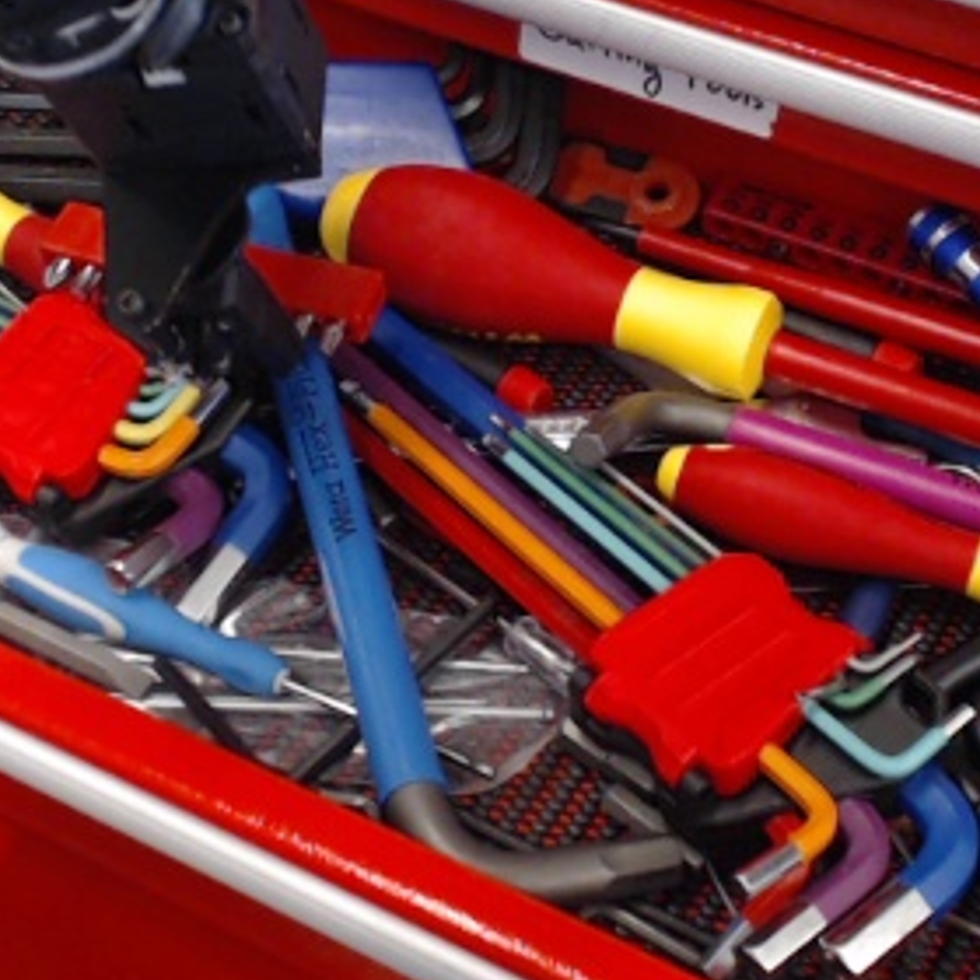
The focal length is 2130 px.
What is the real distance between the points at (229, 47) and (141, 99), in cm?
2.7
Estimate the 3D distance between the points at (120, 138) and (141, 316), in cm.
3.6
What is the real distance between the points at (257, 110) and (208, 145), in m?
0.018
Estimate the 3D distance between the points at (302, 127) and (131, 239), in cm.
4.2
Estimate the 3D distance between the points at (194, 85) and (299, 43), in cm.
2.5
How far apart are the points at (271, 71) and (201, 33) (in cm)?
1.7
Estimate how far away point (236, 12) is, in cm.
38.7
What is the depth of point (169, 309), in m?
0.414
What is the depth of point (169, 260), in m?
0.419
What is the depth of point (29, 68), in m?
0.388
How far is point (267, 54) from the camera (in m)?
0.394
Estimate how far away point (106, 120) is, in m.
0.412
